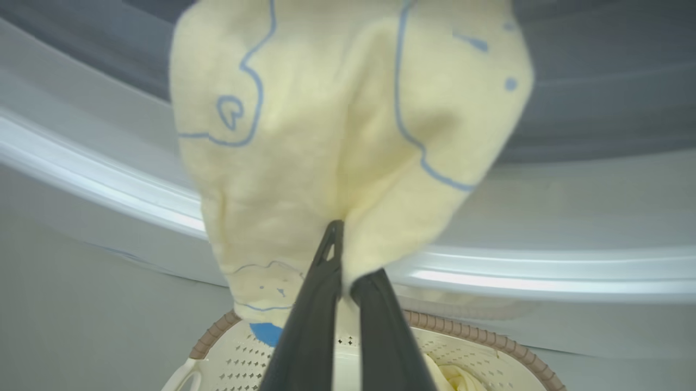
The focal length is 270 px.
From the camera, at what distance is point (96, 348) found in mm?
312

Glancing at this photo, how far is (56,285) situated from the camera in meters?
0.341

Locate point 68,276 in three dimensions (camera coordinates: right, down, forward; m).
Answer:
(-0.390, 0.119, 0.347)

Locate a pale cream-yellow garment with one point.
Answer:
[348,125]

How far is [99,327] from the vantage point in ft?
1.058

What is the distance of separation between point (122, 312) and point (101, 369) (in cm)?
6.5

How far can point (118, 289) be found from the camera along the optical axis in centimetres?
34.4

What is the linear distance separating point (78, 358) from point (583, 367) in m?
0.635

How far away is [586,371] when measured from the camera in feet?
1.074

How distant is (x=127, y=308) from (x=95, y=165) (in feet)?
1.039

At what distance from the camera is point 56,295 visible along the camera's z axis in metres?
0.336

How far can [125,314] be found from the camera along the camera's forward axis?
1.088 ft

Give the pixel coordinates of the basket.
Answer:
(489, 339)

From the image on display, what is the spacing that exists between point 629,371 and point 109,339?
675 millimetres

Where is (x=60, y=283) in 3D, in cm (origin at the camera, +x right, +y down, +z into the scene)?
(-39.8, 12.8, 34.2)

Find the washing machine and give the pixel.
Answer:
[543,216]

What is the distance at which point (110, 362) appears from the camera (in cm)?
30.6
